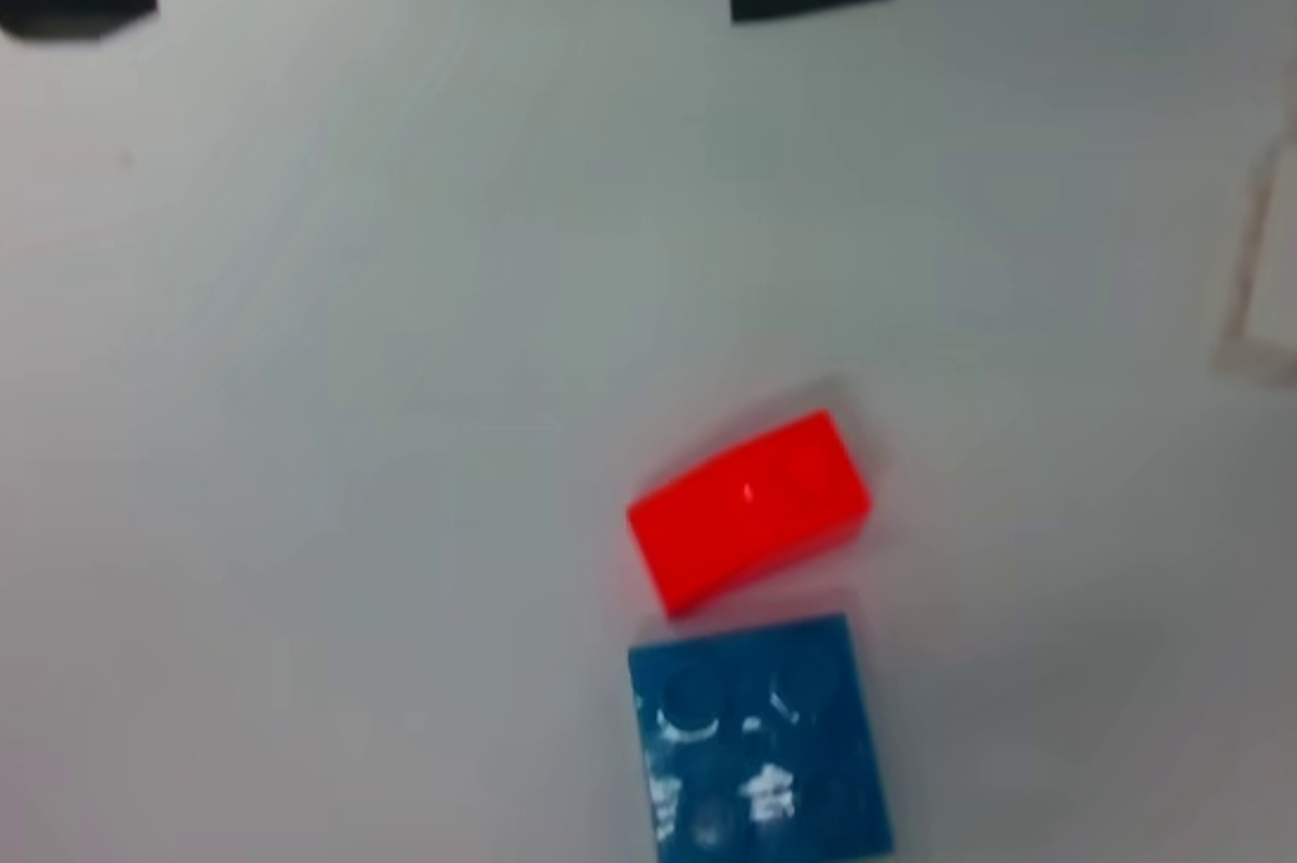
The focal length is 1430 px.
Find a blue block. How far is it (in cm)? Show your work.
Pixel: (759, 766)
Edges: (646, 770), (869, 734)
Size in pixels = √((869 - 646)² + (770 - 734)²) = 226 px
Real size ≈ 3.0 cm
Distance from the camera = focal length · real size / size in pixels = 1430 · 3.0 / 226 = 19.0 cm
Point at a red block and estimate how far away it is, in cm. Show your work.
Pixel: (786, 494)
Edges: (645, 561), (853, 462)
Size in pixels = √((853 - 645)² + (561 - 462)²) = 230 px
Real size ≈ 3.2 cm
Distance from the camera = focal length · real size / size in pixels = 1430 · 3.2 / 230 = 19.9 cm
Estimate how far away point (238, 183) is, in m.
0.23
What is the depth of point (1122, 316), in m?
0.22
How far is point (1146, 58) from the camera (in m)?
0.23
